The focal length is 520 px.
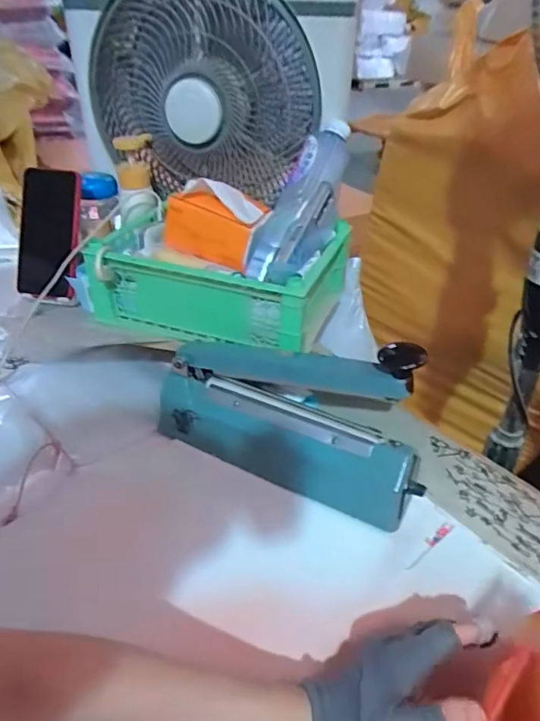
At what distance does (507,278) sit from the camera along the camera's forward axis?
834 mm

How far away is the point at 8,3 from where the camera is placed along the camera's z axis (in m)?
1.874

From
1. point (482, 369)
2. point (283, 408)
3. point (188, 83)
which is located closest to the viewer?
point (283, 408)

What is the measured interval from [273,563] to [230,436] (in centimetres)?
14.9

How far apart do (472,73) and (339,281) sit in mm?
389

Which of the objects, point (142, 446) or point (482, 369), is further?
point (482, 369)

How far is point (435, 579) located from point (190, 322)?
1.275 feet

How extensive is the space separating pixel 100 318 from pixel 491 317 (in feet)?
2.030

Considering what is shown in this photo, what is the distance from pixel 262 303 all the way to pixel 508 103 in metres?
0.524

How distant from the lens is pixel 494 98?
2.549 ft

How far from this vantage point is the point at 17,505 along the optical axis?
1.776ft

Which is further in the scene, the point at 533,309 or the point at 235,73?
the point at 235,73

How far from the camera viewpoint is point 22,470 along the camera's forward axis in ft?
1.846

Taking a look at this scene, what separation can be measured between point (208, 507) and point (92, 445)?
0.159m

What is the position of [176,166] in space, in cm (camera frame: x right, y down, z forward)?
(-14.5, -30.0, 79.7)

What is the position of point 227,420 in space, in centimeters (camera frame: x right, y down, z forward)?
(-4.7, 6.8, 58.0)

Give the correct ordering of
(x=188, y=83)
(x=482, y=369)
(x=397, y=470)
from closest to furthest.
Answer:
(x=397, y=470) → (x=188, y=83) → (x=482, y=369)

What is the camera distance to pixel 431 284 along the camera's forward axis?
0.944 metres

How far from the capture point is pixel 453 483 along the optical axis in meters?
0.547

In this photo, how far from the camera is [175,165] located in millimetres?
794

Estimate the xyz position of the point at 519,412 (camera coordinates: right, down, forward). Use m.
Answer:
(0.304, 0.063, 0.626)

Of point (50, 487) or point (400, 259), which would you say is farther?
point (400, 259)

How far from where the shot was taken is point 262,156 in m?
0.709
